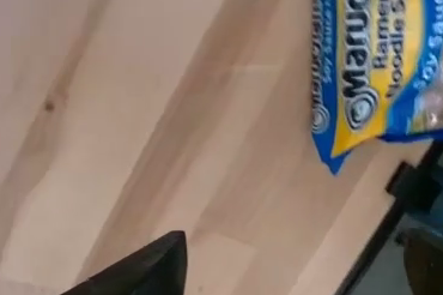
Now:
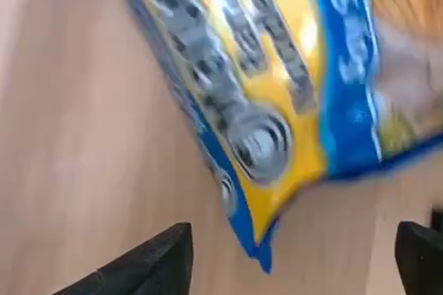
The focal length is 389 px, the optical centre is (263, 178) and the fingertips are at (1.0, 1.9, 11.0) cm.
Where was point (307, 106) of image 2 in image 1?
[391, 94]
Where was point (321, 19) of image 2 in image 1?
[420, 48]
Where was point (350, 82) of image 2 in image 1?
[416, 88]
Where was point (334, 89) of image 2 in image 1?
[407, 90]
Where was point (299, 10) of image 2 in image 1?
[413, 39]
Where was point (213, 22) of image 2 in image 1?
[371, 29]
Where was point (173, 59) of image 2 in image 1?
[336, 36]
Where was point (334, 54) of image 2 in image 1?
[416, 70]
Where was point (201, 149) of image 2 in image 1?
[313, 86]
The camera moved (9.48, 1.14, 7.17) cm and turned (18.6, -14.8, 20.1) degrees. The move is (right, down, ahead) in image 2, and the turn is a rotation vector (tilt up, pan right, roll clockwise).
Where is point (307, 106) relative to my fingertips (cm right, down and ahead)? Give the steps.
In image 1: (391, 94)
Lens distortion: small
Without the rotation = (391, 94) rotated by (-18.6, 14.8, -20.1) degrees = (488, 157)
Shift in x = 488 - 307 = 181 px
Pixels from centre = 488 - 263 = 225 px
Depth = (focal length · move right - pixels from centre · move ahead) / shift = (389 · 9.48 - 225 · 7.17) / 181 = (3687.72 - 1613.25) / 181 = 2074.47 / 181 = 11.5 cm
Right of the camera = (x - centre x) · depth / focal length = (307 - 263) · 11.5 / 389 = 1.3 cm
Down from the camera = (y - centre y) · depth / focal length = (106 - 178) · 11.5 / 389 = -2.1 cm
Offset = (right, down, depth) - fingertips = (1.3, -2.1, 11.5) - (1.0, 1.9, 11.0) = (0.3, -4.0, 0.5) cm
Would closing now pinch that exact spot? no
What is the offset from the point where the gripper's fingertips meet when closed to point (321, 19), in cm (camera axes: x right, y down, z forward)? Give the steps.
In image 1: (420, 48)
Lens distortion: small
Without the rotation = (420, 48) rotated by (-18.6, 14.8, -20.1) degrees = (495, 103)
Shift in x = 495 - 321 = 174 px
Pixels from centre = 495 - 263 = 232 px
Depth = (focal length · move right - pixels from centre · move ahead) / shift = (389 · 9.48 - 232 · 7.17) / 174 = (3687.72 - 1663.44) / 174 = 2024.28 / 174 = 11.6 cm
Right of the camera = (x - centre x) · depth / focal length = (321 - 263) · 11.6 / 389 = 1.7 cm
Down from the camera = (y - centre y) · depth / focal length = (19 - 178) · 11.6 / 389 = -4.7 cm
Offset = (right, down, depth) - fingertips = (1.7, -4.7, 11.6) - (1.0, 1.9, 11.0) = (0.7, -6.6, 0.6) cm
Would closing now pinch that exact spot? no
